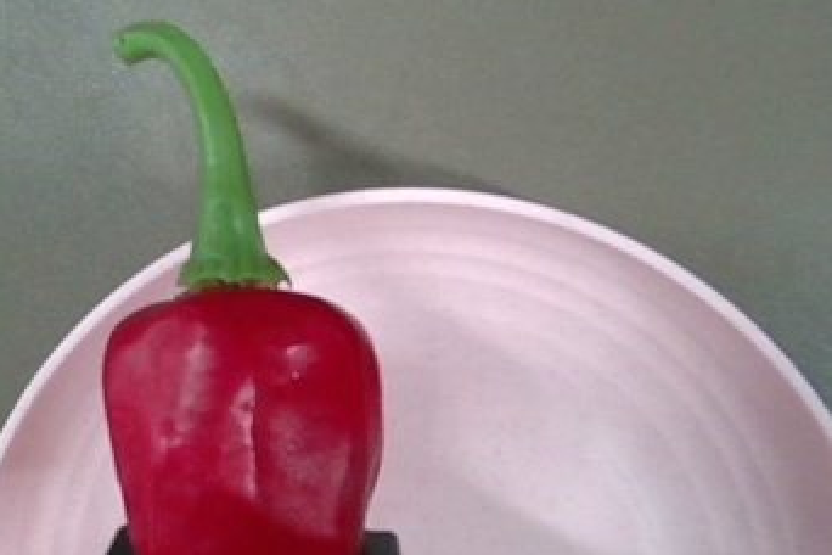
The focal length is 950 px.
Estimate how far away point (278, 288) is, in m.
0.151
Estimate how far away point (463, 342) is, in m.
0.207
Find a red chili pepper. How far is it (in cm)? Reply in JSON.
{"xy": [244, 388], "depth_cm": 12.9}
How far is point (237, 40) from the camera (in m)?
0.218
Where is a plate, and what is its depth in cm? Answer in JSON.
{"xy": [624, 485], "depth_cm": 20.5}
